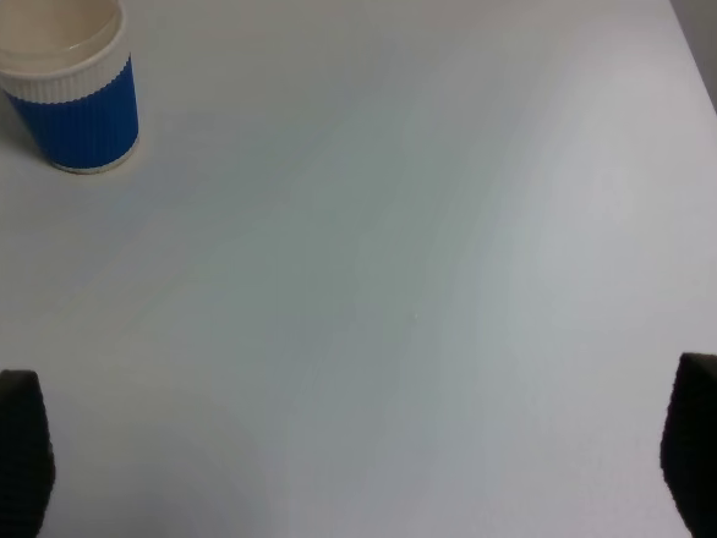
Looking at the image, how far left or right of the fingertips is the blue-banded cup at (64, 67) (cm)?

left 13.9 centimetres

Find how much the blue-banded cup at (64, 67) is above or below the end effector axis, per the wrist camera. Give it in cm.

up 1.7 centimetres

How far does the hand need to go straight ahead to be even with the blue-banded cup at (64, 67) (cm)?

27.0 centimetres

